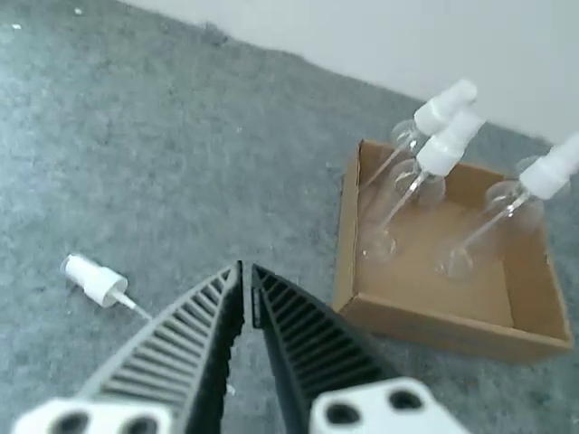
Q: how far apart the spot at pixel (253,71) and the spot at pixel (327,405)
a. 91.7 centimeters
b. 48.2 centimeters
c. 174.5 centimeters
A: b.
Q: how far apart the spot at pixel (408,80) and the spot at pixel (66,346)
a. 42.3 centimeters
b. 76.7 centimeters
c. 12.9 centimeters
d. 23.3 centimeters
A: a.
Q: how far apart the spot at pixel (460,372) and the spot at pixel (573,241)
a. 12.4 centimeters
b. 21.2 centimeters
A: b.
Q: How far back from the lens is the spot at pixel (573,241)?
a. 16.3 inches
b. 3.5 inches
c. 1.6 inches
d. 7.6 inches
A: a.
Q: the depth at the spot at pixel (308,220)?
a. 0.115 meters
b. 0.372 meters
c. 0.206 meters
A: b.
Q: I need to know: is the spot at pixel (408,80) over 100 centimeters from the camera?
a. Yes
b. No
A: b.
